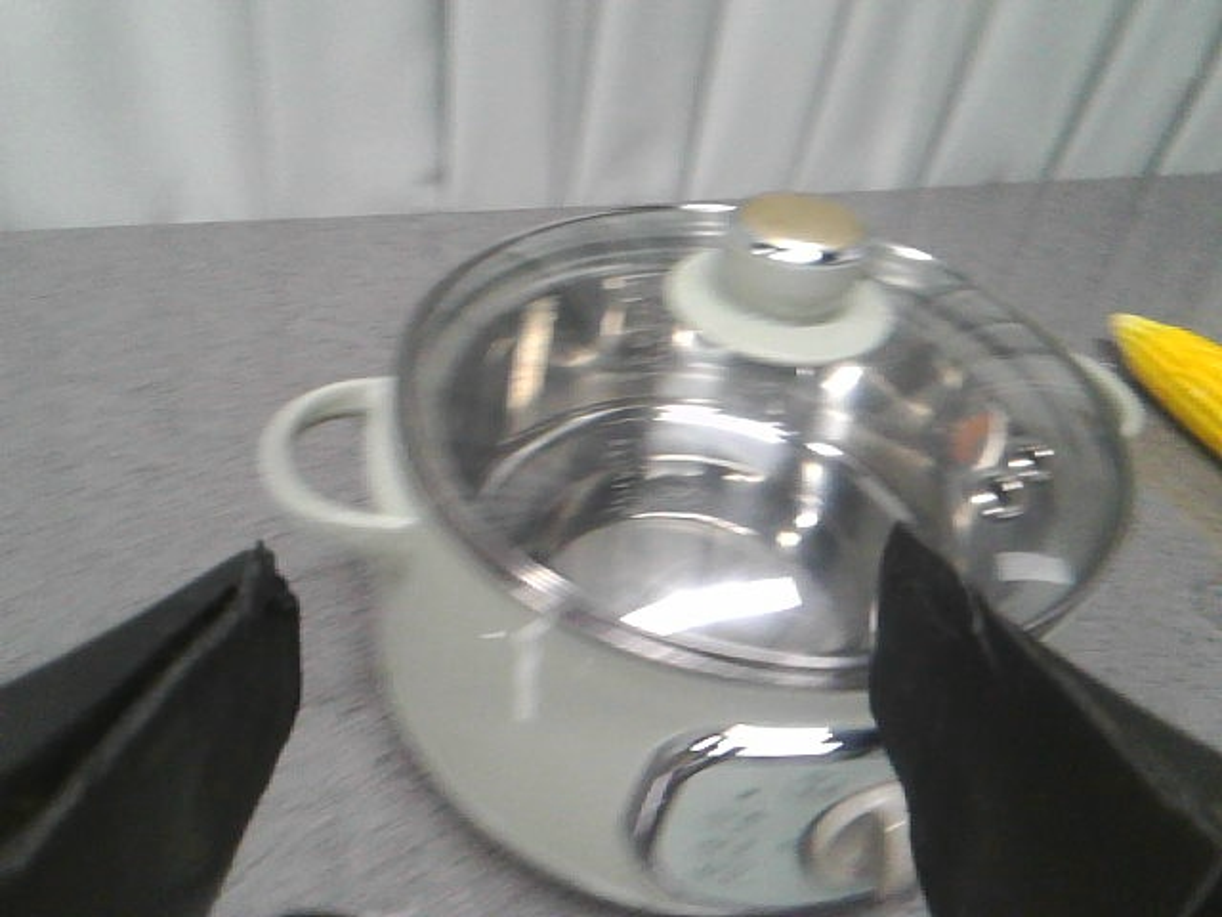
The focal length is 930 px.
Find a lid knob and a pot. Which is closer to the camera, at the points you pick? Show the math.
Lid knob: at (795, 247), depth ≈ 26.6 cm
Pot: at (659, 425), depth ≈ 41.2 cm
Comparison: 26.6 < 41.2
Answer: lid knob
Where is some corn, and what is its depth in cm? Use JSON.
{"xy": [1173, 362], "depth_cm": 55.6}
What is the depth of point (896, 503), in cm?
38.1
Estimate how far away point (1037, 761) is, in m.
0.08
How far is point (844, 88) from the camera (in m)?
0.72
